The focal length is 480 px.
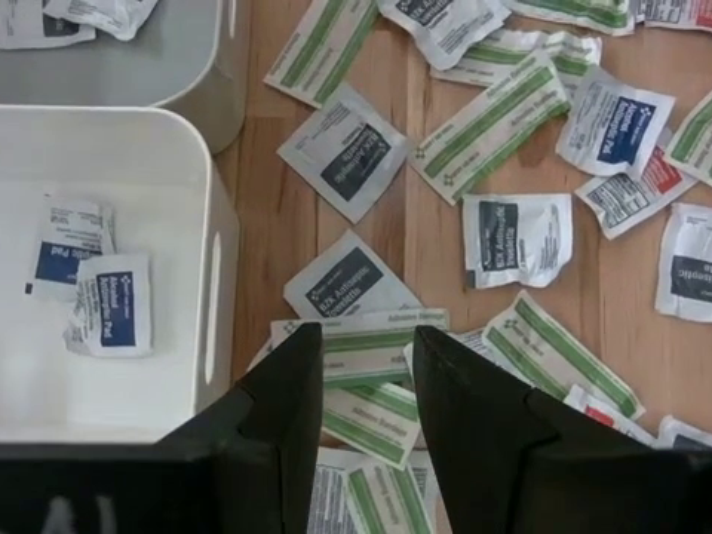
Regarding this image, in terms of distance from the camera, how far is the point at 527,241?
0.24 m

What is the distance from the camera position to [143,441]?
225 mm

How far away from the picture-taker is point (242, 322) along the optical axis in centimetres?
23.9

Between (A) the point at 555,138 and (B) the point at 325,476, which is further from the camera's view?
(A) the point at 555,138

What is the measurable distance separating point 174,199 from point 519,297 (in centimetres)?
17.8

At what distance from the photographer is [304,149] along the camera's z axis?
24.8 centimetres

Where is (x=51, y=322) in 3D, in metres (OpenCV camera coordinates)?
(-0.153, 0.028, 0.232)

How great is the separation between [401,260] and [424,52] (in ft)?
0.35

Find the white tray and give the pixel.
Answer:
(195, 163)

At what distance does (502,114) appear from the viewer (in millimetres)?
251

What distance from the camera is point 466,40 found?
9.95 inches

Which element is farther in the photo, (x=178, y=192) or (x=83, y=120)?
(x=178, y=192)

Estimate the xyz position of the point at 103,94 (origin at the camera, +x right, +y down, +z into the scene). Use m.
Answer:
(-0.134, -0.091, 0.247)

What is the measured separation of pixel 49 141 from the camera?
192 mm

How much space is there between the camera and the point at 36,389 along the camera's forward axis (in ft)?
0.75

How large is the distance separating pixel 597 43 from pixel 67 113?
0.25 metres

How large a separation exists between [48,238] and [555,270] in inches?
9.83

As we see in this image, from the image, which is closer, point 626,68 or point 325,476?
point 325,476
